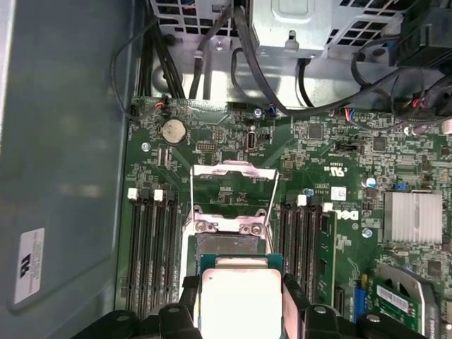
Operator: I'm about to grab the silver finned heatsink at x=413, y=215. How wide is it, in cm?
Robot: Roughly 4.6 cm
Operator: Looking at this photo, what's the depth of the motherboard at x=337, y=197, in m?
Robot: Roughly 0.242 m
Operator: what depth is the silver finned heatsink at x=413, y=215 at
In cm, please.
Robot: Roughly 23.0 cm
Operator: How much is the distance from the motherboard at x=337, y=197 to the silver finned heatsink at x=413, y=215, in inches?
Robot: Roughly 2.4 in
